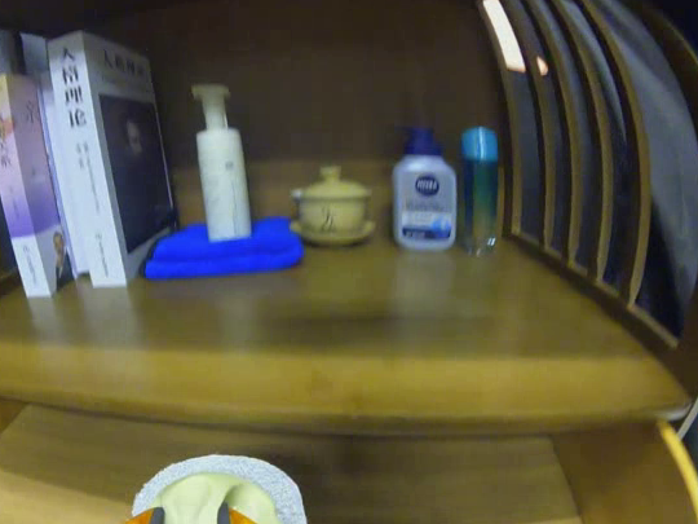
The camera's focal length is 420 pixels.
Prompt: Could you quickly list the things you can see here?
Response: Books, folded blue cloth, lidded cup on saucer, three bottles

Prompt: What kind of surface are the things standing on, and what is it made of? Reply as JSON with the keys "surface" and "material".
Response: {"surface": "shelf", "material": "wood"}

Prompt: Please tell me the depth of the white pump bottle at (x=222, y=174) as seen from the camera.
Response: 378 millimeters.

Prompt: How far into the scene is pixel (x=260, y=274), counting from the camera?
Response: 342 millimeters.

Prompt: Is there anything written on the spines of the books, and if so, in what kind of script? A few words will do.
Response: Yes, Chinese characters

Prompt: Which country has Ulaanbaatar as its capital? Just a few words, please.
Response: Mongolia

Prompt: how far apart pixel (x=181, y=92) and the saucer at (x=335, y=237)
Response: 269 millimeters.

Prompt: Quick sanity check: pixel (x=76, y=245) more than 200 millimeters out from the camera?
Response: Yep.

